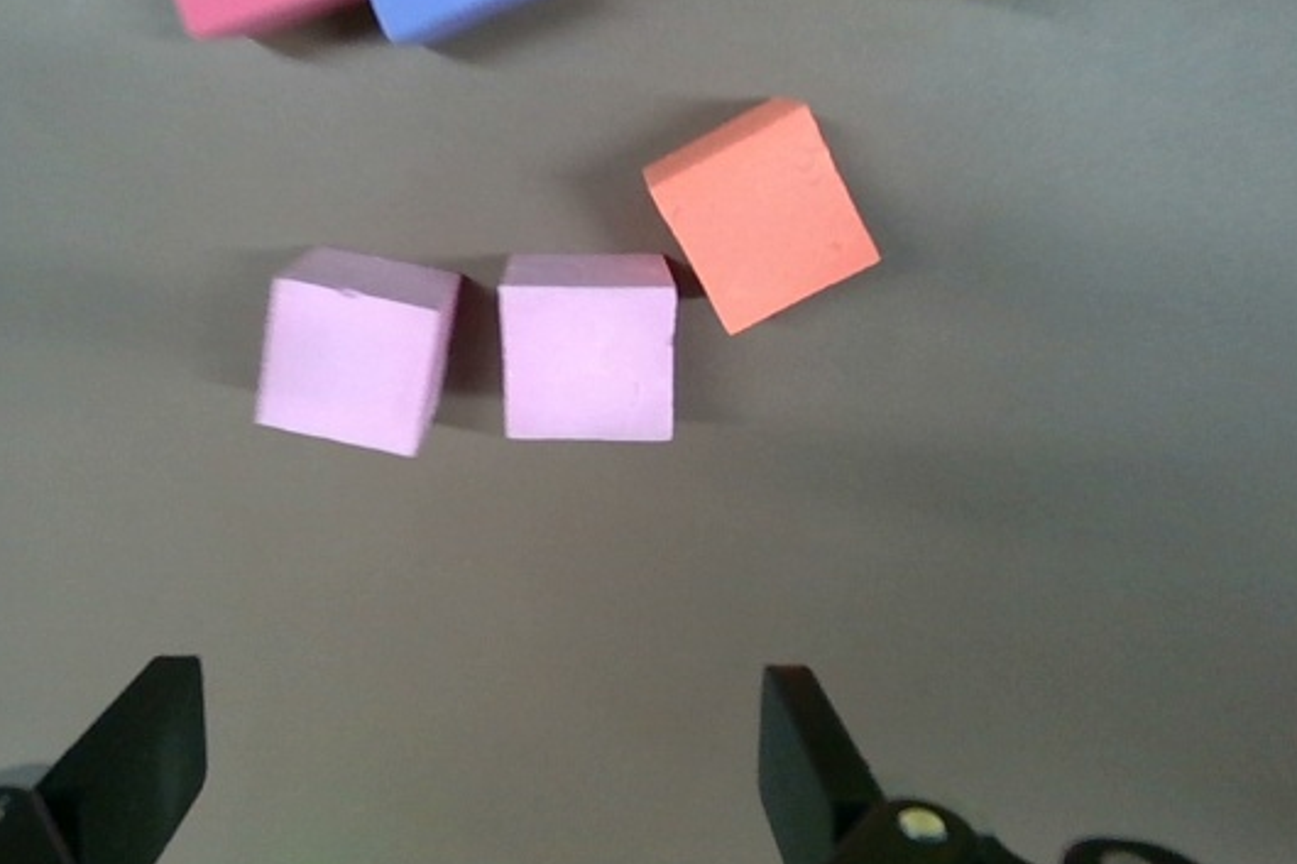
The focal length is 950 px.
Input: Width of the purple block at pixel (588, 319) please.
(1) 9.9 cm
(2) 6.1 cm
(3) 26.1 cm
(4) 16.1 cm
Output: (2)
